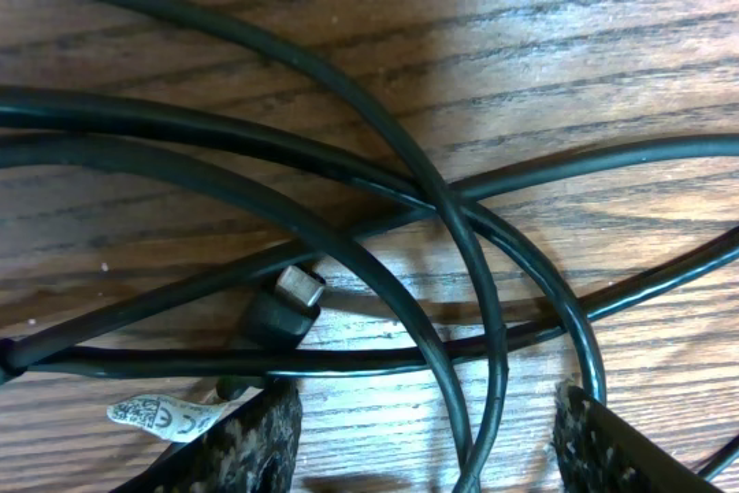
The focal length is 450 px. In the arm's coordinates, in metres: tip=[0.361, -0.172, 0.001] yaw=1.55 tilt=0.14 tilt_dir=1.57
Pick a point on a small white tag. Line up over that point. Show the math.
Small white tag: at (175, 418)
Spot straight below the gripper: (424, 376)
Gap right in the picture ≈ -0.049 m
Gap up in the picture ≈ 0.006 m (as if seen from straight overhead; perspective puts the point's pixel below the landing spot)
Picture right, in the arm's axes = (cos(yaw), sin(yaw)) = (cos(1.55), sin(1.55)) = (0.021, 1.000)
Picture up, in the arm's axes = (-sin(yaw), cos(yaw)) = (-1.000, 0.021)
Move = gap right * picture right + gap up * picture up = -0.049 * (0.021, 1.000) + 0.006 * (-1.000, 0.021) = (-0.007, -0.049) m
New position = tip + move = (0.361, -0.172) + (-0.007, -0.049) = (0.354, -0.221) m
Distance to move = sqrt((-0.007)^2 + (-0.049)^2) = 0.049 m
Lined up before moving (within 0.02 m)? 0.049 >= 0.02, so no
